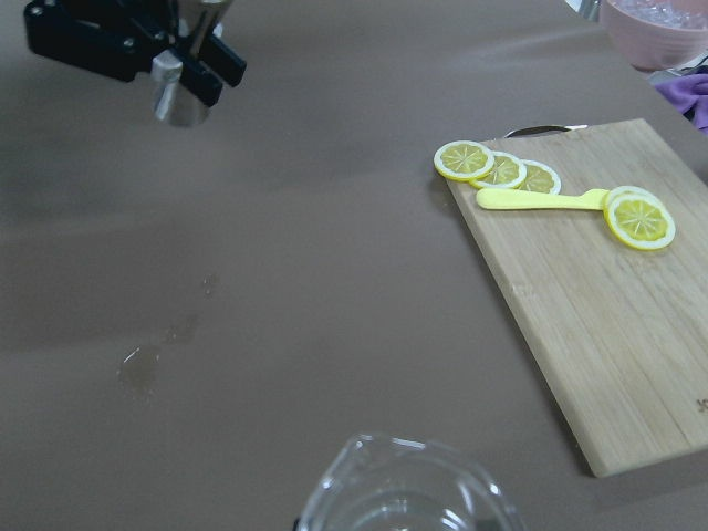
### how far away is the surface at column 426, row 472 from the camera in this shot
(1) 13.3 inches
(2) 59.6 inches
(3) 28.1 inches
1

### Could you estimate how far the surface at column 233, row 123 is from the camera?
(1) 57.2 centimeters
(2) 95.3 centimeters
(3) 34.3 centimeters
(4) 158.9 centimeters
1

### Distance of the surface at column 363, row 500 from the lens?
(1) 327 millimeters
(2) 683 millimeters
1

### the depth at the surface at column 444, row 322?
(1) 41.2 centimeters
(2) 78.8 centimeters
1

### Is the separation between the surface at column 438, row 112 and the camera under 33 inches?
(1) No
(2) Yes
2

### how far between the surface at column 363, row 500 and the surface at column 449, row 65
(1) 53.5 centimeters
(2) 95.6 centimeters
1

